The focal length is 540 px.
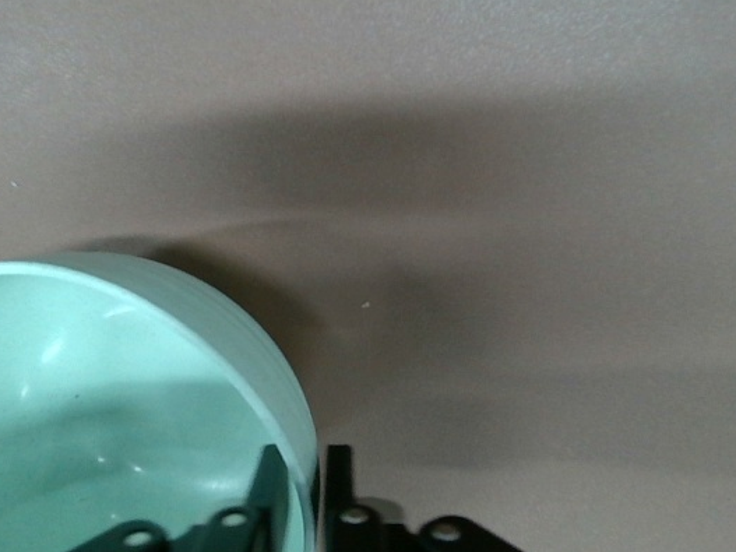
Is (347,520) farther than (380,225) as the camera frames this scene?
No

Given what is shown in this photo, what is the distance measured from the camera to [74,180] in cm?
17.1

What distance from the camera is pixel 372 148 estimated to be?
0.150 metres

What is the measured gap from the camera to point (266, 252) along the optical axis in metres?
0.167

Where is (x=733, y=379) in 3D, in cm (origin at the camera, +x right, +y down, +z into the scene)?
(10.2, 2.9, 15.5)

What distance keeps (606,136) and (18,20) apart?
0.557 feet

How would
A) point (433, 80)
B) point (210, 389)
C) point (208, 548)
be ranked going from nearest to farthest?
point (208, 548), point (433, 80), point (210, 389)

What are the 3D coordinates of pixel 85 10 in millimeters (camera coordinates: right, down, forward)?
(-81, -76, 150)

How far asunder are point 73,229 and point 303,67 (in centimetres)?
9.8

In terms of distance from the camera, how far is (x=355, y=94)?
0.146 m

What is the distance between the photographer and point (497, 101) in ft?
0.460

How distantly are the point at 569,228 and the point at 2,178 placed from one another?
0.595ft

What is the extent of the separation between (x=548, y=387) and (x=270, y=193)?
0.102 meters

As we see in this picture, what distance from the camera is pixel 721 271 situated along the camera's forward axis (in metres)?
0.145

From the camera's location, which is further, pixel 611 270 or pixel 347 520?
pixel 611 270

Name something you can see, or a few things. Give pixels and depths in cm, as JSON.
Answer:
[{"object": "green bowl", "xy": [59, 417], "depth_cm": 18.9}]

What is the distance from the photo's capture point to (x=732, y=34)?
126mm

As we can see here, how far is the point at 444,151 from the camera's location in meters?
0.147
